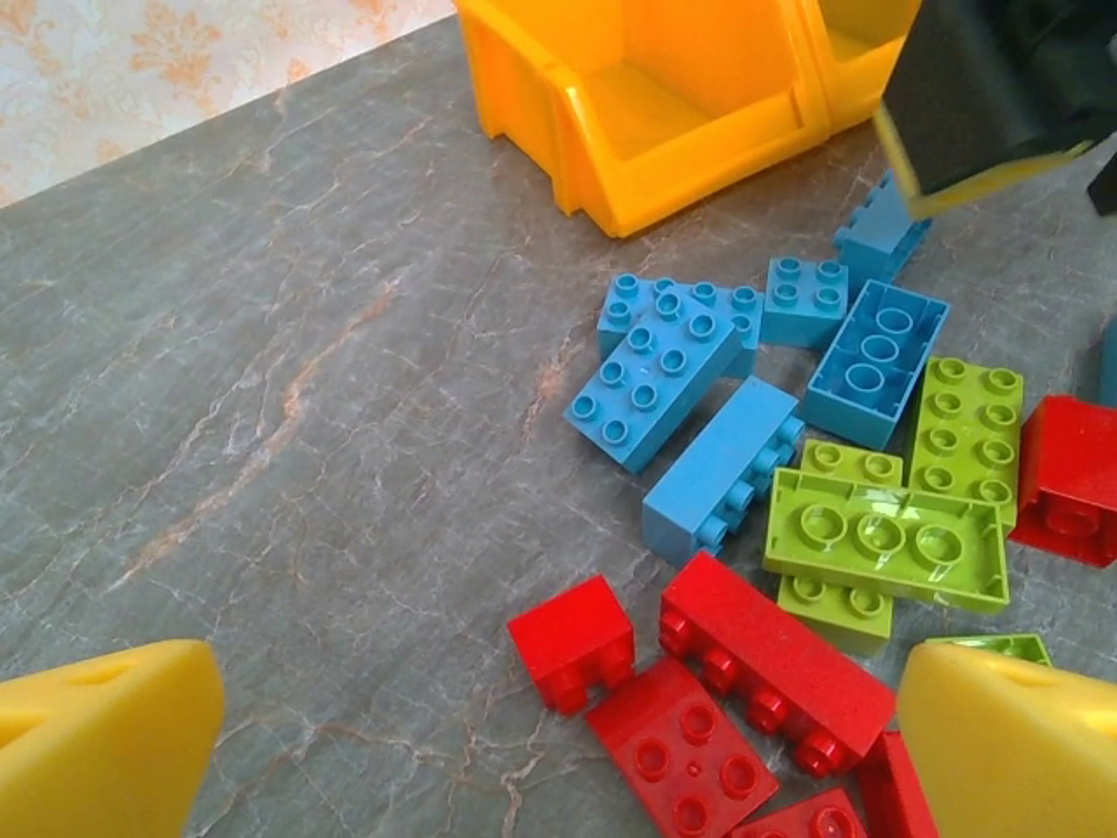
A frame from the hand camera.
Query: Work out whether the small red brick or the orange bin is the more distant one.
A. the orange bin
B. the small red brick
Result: A
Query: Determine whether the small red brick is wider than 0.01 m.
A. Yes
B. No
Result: A
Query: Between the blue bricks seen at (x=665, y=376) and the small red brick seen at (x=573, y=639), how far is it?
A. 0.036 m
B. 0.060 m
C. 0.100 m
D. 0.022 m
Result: C
